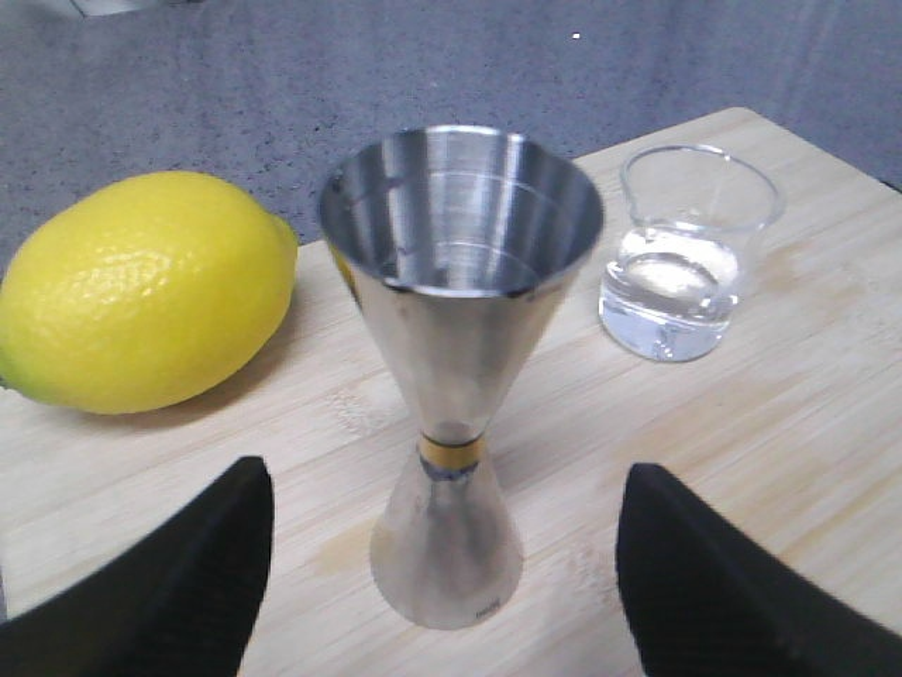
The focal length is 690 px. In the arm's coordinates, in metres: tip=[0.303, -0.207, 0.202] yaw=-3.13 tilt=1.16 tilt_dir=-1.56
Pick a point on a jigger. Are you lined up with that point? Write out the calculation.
Jigger: pixel (461, 229)
Spot straight below the gripper: (435, 672)
Offset right in the image ≈ 0.002 m
Offset up in the image ≈ 0.048 m
Image right, in the arm's axes = (cos(yaw), sin(yaw)) = (cos(-3.13), sin(-3.13)) = (-1.000, -0.012)
Image up, in the arm's axes = (-sin(yaw), cos(yaw)) = (0.012, -1.000)
Move = offset right × image right + offset up × image up = 0.002 × (-1.000, -0.012) + 0.048 × (0.012, -1.000) = (-0.001, -0.048) m
Goal = tip + move = (0.303, -0.207) + (-0.001, -0.048) = (0.302, -0.255) m
Distance to move = √((-0.001)² + (-0.048)²) = 0.048 m
Lined up (within 0.02 m)? 0.048 ≥ 0.02, so no
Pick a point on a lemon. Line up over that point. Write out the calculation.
Lemon: pixel (151, 288)
Spot straight below the gripper: (435, 672)
Offset right in the image ≈ -0.078 m
Offset up in the image ≈ 0.076 m
Image right, in the arm's axes = (cos(yaw), sin(yaw)) = (cos(-3.13), sin(-3.13)) = (-1.000, -0.012)
Image up, in the arm's axes = (-sin(yaw), cos(yaw)) = (0.012, -1.000)
Move = offset right × image right + offset up × image up = -0.078 × (-1.000, -0.012) + 0.076 × (0.012, -1.000) = (0.079, -0.075) m
Goal = tip + move = (0.303, -0.207) + (0.079, -0.075) = (0.382, -0.282) m
Distance to move = √(0.079² + (-0.075)²) = 0.109 m
Lined up before the move (within 0.02 m)? 0.109 ≥ 0.02, so no
